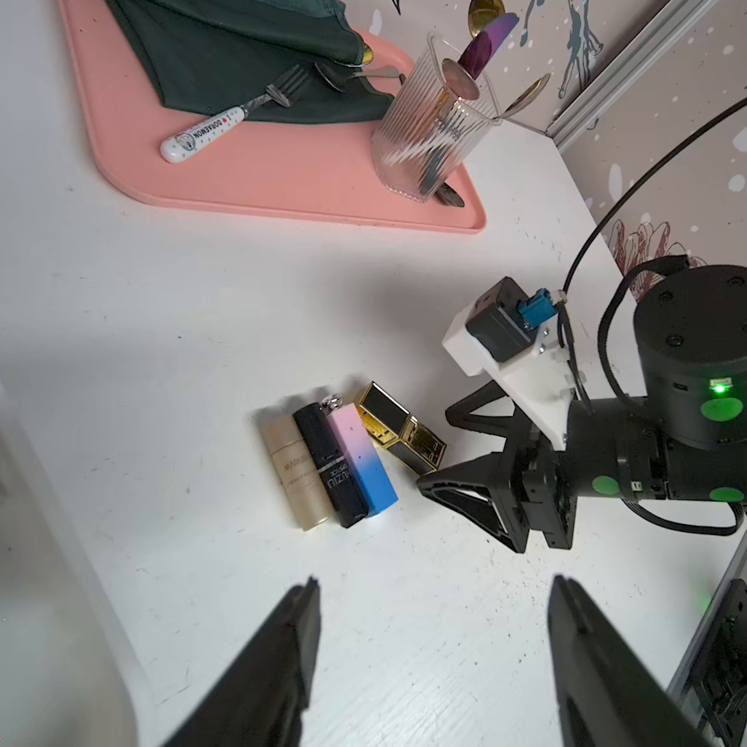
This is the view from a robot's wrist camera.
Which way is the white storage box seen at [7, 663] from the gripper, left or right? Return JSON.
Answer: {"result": "left"}
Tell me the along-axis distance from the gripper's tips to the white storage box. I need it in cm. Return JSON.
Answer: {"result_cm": 3.6}
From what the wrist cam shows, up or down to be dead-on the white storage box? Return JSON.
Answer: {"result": "down"}
